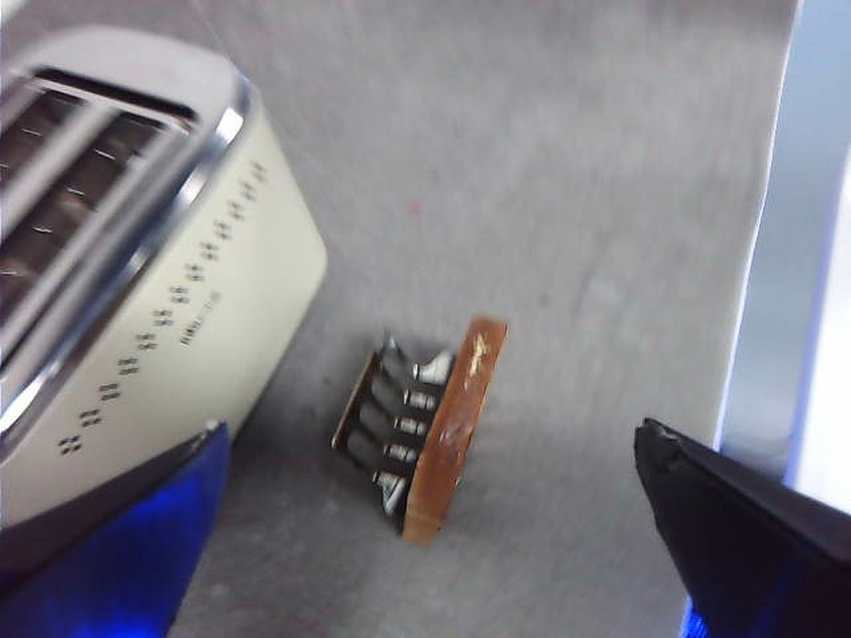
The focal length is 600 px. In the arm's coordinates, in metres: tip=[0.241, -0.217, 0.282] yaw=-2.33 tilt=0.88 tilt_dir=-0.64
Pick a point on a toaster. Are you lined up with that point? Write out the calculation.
Toaster: pixel (148, 305)
Spot straight below the gripper: (502, 594)
Gap right in the picture ≈ -0.149 m
Gap up in the picture ≈ 0.109 m
Picture right, in the arm's axes = (cos(yaw), sin(yaw)) = (cos(-2.33), sin(-2.33)) = (-0.688, -0.725)
Picture up, in the arm's axes = (-sin(yaw), cos(yaw)) = (0.725, -0.688)
Move = gap right × picture right + gap up × picture up = -0.149 × (-0.688, -0.725) + 0.109 × (0.725, -0.688) = (0.182, 0.033) m
Target = tip + move = (0.241, -0.217) + (0.182, 0.033) = (0.423, -0.184) m
Distance to move = √(0.182² + 0.033²) = 0.185 m
Lined up (within 0.02 m)? 0.185 ≥ 0.02, so no
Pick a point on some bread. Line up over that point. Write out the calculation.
Bread: pixel (452, 425)
Spot straight below the gripper: (502, 594)
Gap right in the picture ≈ -0.012 m
Gap up in the picture ≈ 0.056 m
Picture right, in the arm's axes = (cos(yaw), sin(yaw)) = (cos(-2.33), sin(-2.33)) = (-0.688, -0.725)
Picture up, in the arm's axes = (-sin(yaw), cos(yaw)) = (0.725, -0.688)
Move = gap right × picture right + gap up × picture up = -0.012 × (-0.688, -0.725) + 0.056 × (0.725, -0.688) = (0.049, -0.030) m
Target = tip + move = (0.241, -0.217) + (0.049, -0.030) = (0.290, -0.247) m
Distance to move = √(0.049² + (-0.030)²) = 0.057 m
Already lined up (within 0.02 m)? 0.057 ≥ 0.02, so no
